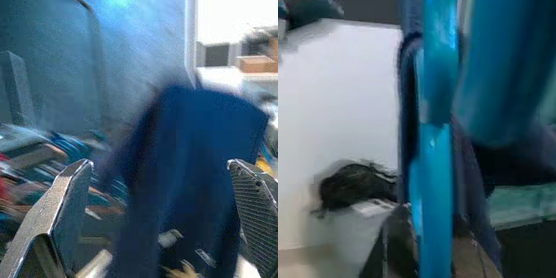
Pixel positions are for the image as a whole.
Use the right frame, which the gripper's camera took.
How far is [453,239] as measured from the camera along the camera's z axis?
0.267 ft

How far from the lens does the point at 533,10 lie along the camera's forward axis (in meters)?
0.096

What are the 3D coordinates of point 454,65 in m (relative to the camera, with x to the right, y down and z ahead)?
(0.007, -0.013, 0.071)

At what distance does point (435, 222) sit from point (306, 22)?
32.0 centimetres

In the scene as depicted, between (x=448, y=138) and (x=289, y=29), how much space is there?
30.7 cm

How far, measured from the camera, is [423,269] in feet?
0.234

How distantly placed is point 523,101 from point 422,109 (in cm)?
5.3

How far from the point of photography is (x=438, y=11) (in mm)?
70

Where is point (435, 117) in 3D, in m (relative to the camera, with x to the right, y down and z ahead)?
(0.003, -0.004, 0.072)

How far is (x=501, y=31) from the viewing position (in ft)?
0.330

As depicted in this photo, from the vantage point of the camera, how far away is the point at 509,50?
10.3 centimetres

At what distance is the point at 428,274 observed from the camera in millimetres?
71

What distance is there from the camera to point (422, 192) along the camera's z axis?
72 mm

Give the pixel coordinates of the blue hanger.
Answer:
[435,112]
